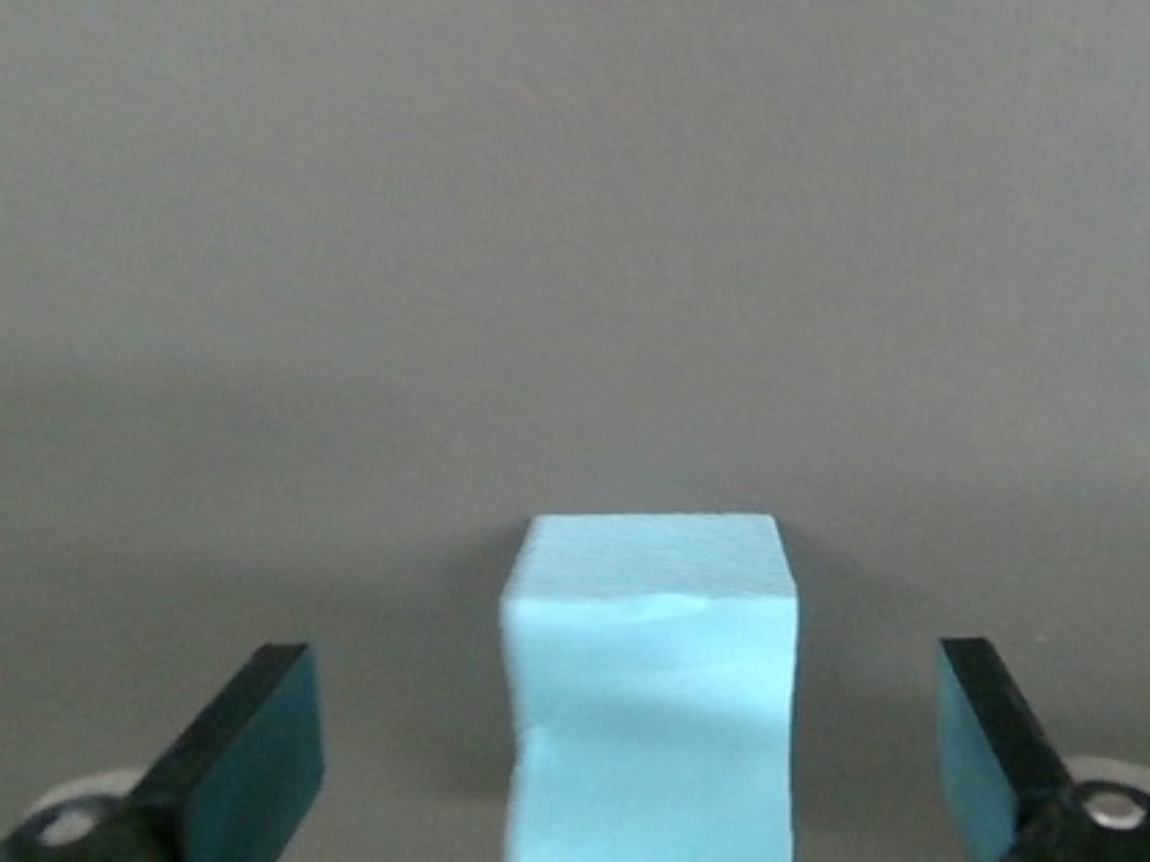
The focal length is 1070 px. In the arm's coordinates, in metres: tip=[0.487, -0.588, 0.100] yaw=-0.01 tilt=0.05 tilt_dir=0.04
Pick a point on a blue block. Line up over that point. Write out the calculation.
Blue block: at (650, 693)
Where the gripper would land: (637, 576)
Offset right in the image ~ 0.002 m
Offset up in the image ~ -0.023 m
Image right, in the arm's axes = (cos(yaw), sin(yaw)) = (cos(-0.01), sin(-0.01)) = (1.000, -0.010)
Image up, in the arm's axes = (-sin(yaw), cos(yaw)) = (0.010, 1.000)
Move = offset right * image right + offset up * image up = 0.002 * (1.000, -0.010) + (-0.023) * (0.010, 1.000) = (0.002, -0.023) m
Goal = tip + move = (0.487, -0.588) + (0.002, -0.023) = (0.489, -0.611) m
Length of the move = sqrt(0.002**2 + (-0.023)**2) = 0.023 m
Lined up before moving (within 0.02 m)? 0.023 >= 0.02, so no
